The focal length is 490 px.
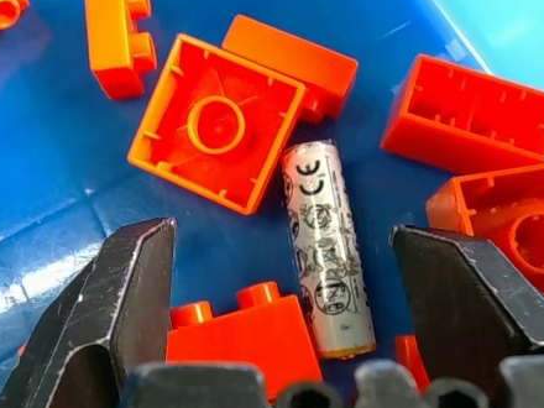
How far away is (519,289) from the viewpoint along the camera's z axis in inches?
2.85

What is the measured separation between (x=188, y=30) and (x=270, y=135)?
0.045m

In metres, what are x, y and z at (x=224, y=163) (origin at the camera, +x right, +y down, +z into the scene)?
(-0.013, -0.010, 0.128)

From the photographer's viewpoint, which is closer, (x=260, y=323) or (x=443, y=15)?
(x=260, y=323)

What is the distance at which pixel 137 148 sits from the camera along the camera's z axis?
0.404 feet

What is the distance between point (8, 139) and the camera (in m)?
0.140

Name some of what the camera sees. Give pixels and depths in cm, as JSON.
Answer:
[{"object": "grey-silver battery", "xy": [330, 247], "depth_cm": 12.2}]

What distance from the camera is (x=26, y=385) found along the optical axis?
58mm

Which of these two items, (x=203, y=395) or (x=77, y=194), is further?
(x=77, y=194)

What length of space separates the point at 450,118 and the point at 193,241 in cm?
7.5

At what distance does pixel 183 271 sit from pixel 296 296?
33 millimetres

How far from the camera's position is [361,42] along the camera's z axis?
0.481 feet

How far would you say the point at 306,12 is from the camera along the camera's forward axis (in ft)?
0.486

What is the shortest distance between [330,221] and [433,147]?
33 mm

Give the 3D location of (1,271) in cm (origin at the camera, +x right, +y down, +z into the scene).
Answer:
(-7.5, 1.9, 13.1)

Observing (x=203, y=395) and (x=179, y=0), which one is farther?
(x=179, y=0)

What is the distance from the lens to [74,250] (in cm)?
13.3

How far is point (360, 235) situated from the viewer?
13.4 centimetres
